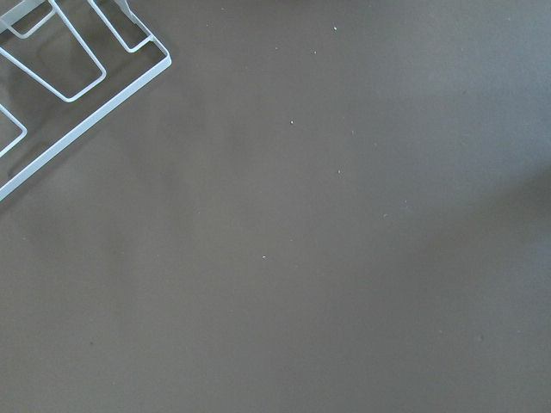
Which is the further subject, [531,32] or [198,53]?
[531,32]

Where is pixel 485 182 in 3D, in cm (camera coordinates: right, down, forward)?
(20.7, -2.6, 39.7)

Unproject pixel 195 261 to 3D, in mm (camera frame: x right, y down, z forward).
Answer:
(-73, 48, 360)

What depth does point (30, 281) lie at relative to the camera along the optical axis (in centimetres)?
34.5

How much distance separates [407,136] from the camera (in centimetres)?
39.6

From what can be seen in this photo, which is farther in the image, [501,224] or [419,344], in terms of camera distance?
[501,224]

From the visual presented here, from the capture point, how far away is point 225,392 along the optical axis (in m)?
0.346

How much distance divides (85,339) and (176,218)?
0.128 metres

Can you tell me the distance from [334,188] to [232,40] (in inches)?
6.93

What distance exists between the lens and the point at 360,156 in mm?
389

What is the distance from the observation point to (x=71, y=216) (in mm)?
356

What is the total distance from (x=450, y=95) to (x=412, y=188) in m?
0.108

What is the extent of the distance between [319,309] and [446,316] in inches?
4.72

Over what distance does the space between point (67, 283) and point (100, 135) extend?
136mm

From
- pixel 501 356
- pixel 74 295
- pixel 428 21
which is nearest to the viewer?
pixel 74 295

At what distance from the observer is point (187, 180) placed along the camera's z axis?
14.57 inches

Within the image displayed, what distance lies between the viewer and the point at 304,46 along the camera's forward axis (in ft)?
1.313

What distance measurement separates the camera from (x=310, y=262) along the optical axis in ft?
1.212

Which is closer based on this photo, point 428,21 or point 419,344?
point 419,344

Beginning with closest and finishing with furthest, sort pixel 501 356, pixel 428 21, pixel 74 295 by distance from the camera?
pixel 74 295, pixel 501 356, pixel 428 21

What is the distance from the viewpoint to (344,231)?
0.377 m

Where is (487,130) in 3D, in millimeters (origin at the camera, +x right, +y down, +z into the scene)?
(214, -80, 405)

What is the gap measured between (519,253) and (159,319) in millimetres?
345
